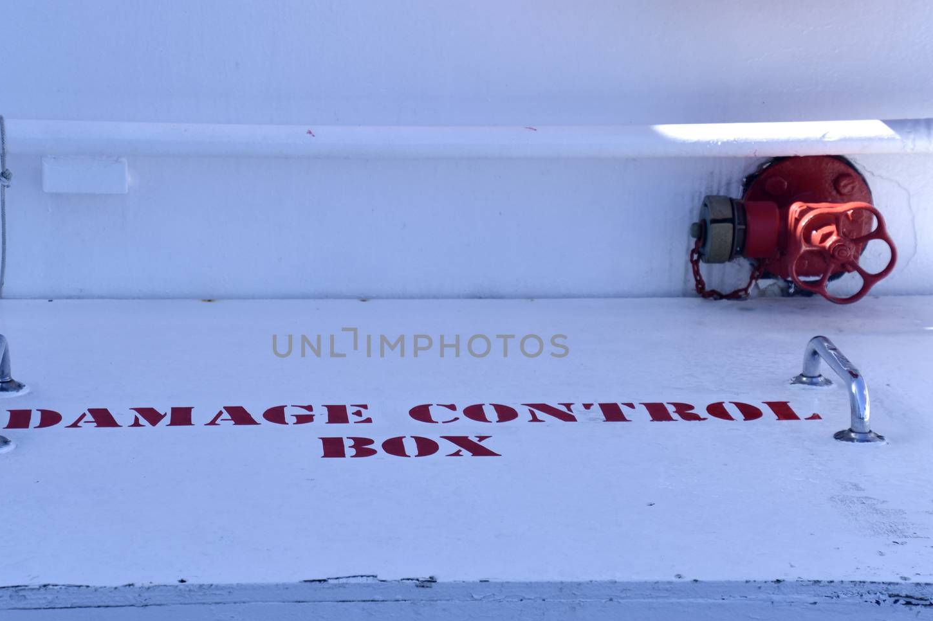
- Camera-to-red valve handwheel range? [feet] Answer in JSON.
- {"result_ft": 6.7}
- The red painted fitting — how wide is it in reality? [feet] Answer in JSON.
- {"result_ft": 0.6}
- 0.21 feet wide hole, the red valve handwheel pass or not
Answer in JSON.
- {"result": false}
